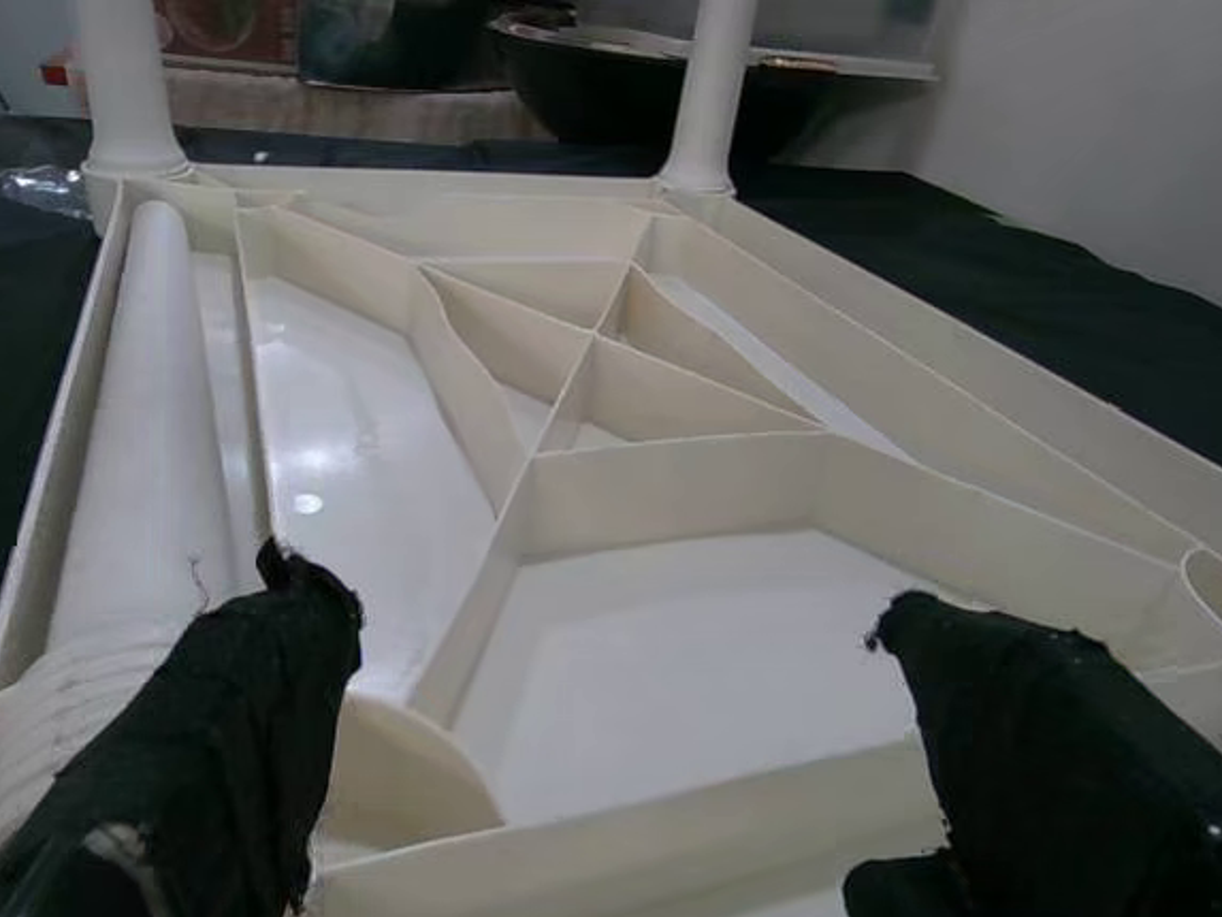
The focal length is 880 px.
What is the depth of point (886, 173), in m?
0.846
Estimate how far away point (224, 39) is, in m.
0.918
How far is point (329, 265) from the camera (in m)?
0.388
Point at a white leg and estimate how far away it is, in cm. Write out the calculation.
Position in the image: (698, 165)
Endpoints: (682, 90), (739, 99)
Apparent span = √((739 - 682)² + (99 - 90)²) = 58 px
Real span ≈ 3.4 cm
Distance from the camera = focal length × real span / apparent span = 880 × 3.4 / 58 = 51.6 cm
